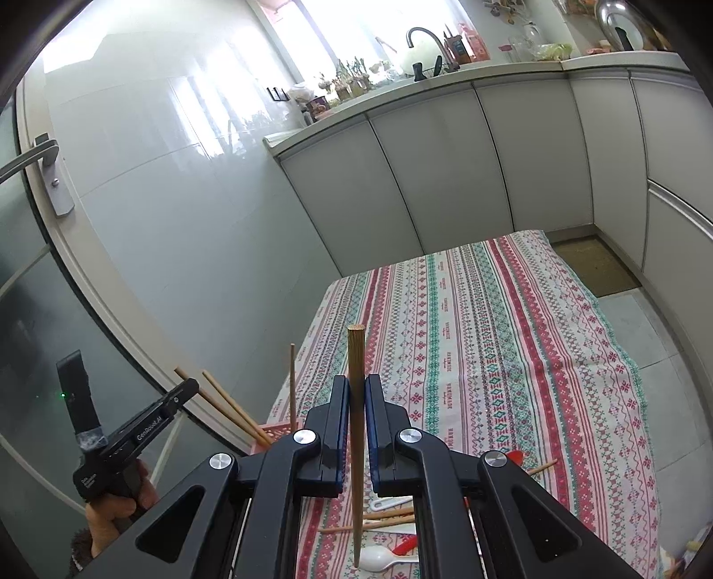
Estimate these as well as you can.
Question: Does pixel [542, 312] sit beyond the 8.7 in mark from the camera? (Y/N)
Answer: Y.

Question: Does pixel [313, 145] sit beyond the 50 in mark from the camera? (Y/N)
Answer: N.

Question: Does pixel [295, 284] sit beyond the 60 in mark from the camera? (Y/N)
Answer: N.

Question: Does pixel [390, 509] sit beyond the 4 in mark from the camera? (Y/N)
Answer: Y.

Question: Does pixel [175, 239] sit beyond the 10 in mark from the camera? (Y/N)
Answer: Y.

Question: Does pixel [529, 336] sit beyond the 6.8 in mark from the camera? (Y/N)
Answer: Y.

